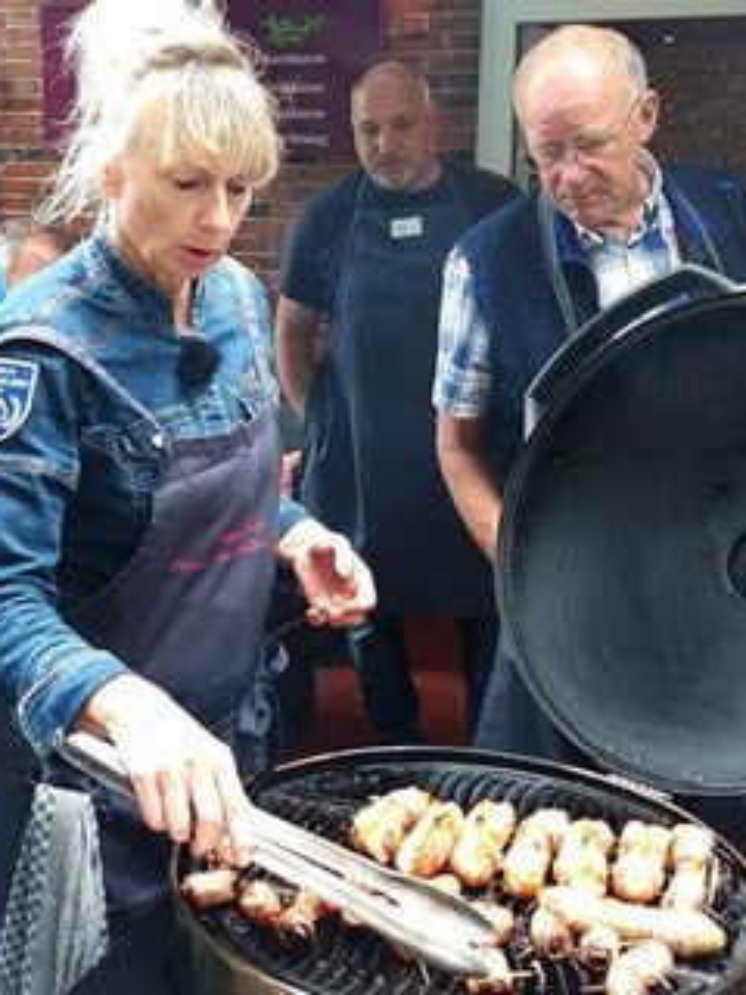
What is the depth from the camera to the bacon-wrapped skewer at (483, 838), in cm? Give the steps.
Edge pixels: (499, 801), (467, 887)
Real size parallel to the image plane ≈ 8.6 cm
Size in pixels = √((499 - 467)² + (887 - 801)²) = 92 px
Focal length ≈ 1320 px
Distance from the camera = focal length · real size / size in pixels = 1320 · 8.6 / 92 = 123.4 cm
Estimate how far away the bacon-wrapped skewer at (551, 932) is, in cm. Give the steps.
Edge pixels: (545, 907), (545, 957)
Real size parallel to the image plane ≈ 4.3 cm
Size in pixels = 957 - 907 = 50 px
Distance from the camera = focal length · real size / size in pixels = 1320 · 4.3 / 50 = 113.5 cm
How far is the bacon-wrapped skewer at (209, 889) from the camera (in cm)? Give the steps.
Edge pixels: (179, 888), (238, 880)
Real size parallel to the image plane ≈ 5.2 cm
Size in pixels = √((238 - 179)² + (888 - 880)²) = 60 px
Distance from the camera = focal length · real size / size in pixels = 1320 · 5.2 / 60 = 114.4 cm
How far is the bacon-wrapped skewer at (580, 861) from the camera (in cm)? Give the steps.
Edge pixels: (589, 818), (577, 888)
Real size parallel to the image plane ≈ 6.6 cm
Size in pixels = √((589 - 577)² + (888 - 818)²) = 71 px
Distance from the camera = focal length · real size / size in pixels = 1320 · 6.6 / 71 = 122.7 cm
